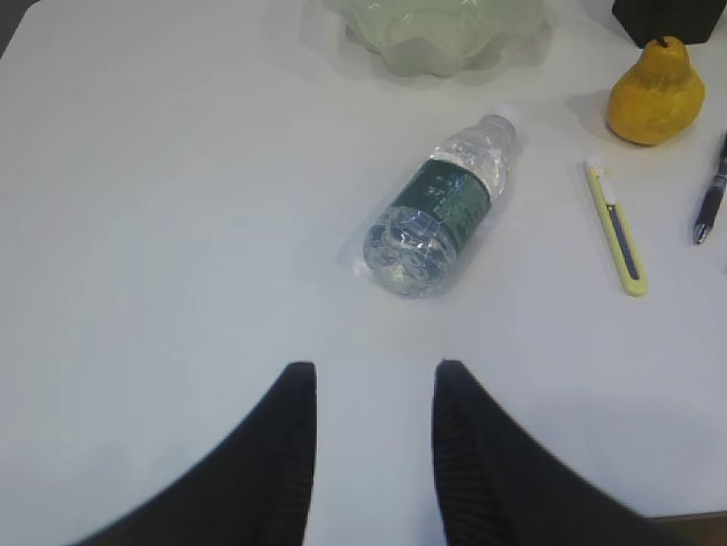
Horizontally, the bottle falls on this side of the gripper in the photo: right
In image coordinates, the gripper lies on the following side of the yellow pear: left.
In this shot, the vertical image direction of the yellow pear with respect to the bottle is up.
